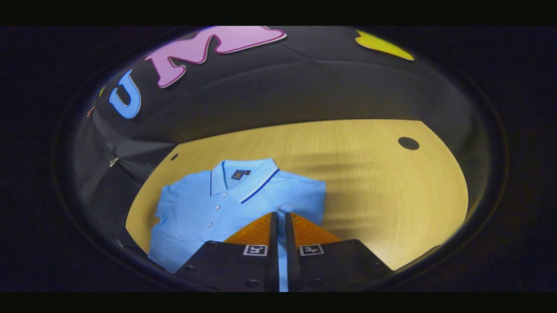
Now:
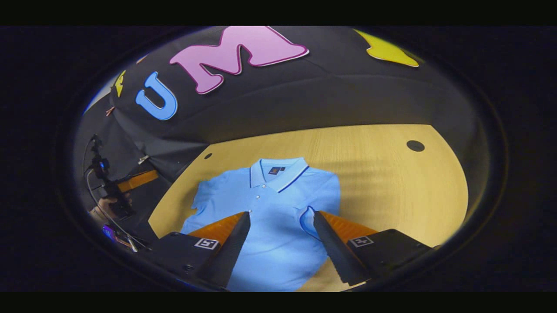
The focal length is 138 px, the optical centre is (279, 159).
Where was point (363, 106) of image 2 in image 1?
[346, 98]
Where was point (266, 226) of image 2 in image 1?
hidden
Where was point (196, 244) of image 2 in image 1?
on the gripper
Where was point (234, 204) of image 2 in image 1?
[194, 215]
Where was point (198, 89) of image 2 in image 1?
[160, 83]
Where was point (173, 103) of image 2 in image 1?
[137, 99]
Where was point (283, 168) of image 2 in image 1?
[248, 172]
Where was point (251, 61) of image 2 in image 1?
[218, 48]
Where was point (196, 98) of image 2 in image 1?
[158, 92]
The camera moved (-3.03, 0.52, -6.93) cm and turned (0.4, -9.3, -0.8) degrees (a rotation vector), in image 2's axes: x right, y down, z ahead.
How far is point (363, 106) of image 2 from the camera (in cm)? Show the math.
Same point in image 1: (346, 98)
Lens distortion: too large to triangulate
Estimated depth ≈ 35.4 cm
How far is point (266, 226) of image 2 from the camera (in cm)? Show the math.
Same point in image 1: hidden, so can't triangulate
Estimated depth ≈ 27.3 cm
